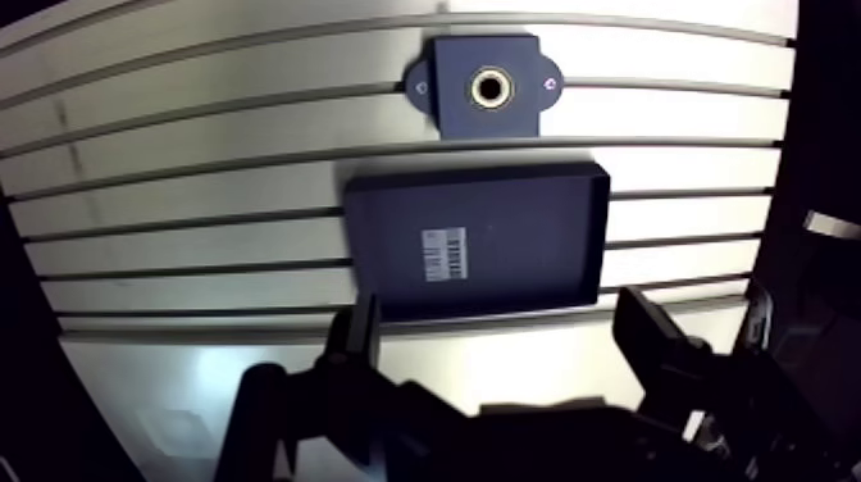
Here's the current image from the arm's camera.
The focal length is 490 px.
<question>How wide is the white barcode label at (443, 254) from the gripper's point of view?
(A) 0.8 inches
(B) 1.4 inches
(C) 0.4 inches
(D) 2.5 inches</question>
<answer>(B) 1.4 inches</answer>
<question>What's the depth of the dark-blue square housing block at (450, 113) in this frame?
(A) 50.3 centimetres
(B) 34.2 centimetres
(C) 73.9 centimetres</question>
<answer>(B) 34.2 centimetres</answer>
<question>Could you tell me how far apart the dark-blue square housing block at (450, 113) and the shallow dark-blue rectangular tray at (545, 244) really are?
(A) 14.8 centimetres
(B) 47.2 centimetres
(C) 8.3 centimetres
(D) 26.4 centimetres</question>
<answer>(A) 14.8 centimetres</answer>
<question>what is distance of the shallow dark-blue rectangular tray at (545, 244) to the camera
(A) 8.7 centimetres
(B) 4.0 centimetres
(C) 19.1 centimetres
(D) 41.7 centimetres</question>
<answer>(D) 41.7 centimetres</answer>
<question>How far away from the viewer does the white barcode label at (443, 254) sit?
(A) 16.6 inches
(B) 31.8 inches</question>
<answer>(A) 16.6 inches</answer>
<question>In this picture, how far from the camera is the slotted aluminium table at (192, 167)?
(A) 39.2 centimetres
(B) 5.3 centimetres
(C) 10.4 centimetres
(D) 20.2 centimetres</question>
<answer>(A) 39.2 centimetres</answer>
